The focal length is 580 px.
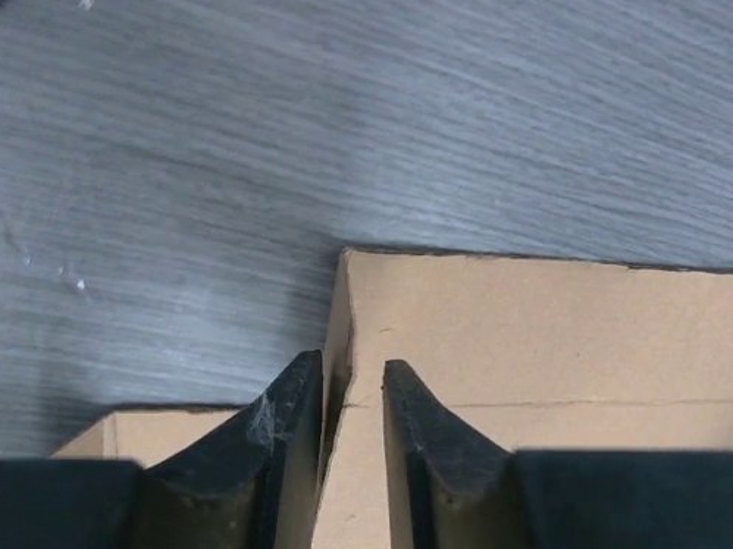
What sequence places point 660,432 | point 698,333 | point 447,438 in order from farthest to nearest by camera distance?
1. point 660,432
2. point 698,333
3. point 447,438

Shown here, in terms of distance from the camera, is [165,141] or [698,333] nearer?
[165,141]

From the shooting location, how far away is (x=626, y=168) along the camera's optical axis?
185 mm

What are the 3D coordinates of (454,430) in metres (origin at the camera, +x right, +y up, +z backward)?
(0.014, -0.025, -0.092)

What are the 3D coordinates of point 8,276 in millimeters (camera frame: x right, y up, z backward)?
(-97, -1, -152)

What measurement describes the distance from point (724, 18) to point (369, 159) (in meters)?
0.112

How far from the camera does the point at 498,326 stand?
0.198 m

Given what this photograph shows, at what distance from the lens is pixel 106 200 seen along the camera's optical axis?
5.89 inches

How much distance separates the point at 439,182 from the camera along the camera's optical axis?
0.171 m

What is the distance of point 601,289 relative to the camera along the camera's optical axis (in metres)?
0.203

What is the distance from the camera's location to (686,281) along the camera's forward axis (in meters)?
0.211

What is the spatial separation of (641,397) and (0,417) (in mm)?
232

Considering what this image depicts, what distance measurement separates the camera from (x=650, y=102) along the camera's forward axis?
17.7cm

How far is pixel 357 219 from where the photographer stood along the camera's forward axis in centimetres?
17.0

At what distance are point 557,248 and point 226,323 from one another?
0.360ft

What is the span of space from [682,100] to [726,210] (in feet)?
0.158

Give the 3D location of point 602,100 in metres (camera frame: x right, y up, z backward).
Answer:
(0.070, 0.052, -0.172)

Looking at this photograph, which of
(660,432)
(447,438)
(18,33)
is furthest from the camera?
(660,432)

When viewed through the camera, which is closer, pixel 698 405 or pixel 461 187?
pixel 461 187

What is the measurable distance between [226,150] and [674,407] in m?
0.210

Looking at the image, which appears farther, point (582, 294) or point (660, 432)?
point (660, 432)

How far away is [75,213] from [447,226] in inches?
4.14

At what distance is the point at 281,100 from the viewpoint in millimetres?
150
